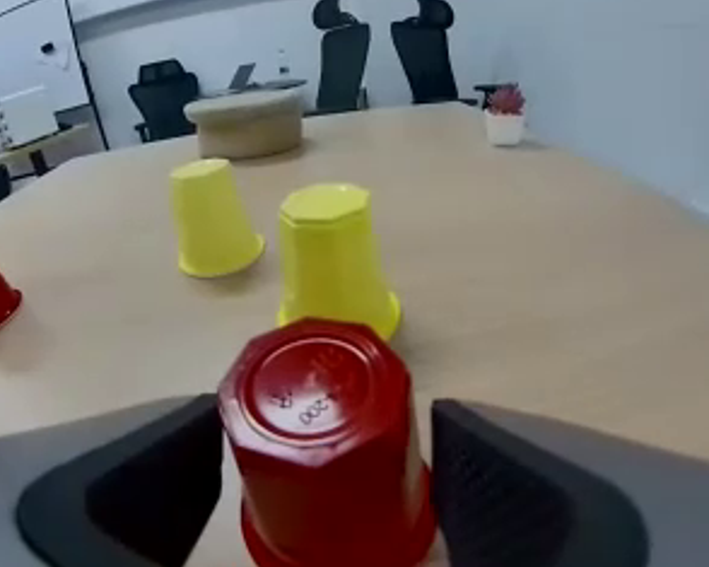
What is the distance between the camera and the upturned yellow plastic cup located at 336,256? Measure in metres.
0.171 m
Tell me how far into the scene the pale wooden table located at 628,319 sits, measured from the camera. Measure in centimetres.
19.9 cm
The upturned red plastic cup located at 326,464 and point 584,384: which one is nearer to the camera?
the upturned red plastic cup located at 326,464
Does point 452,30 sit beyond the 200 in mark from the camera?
no
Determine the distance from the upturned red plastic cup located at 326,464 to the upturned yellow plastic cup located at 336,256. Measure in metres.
0.109 m
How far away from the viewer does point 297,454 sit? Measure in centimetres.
7.4 cm
